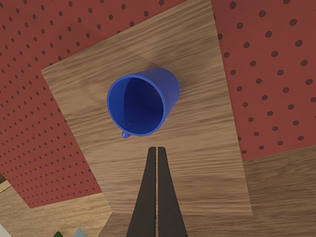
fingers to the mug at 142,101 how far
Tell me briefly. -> I estimate 18.7 cm.
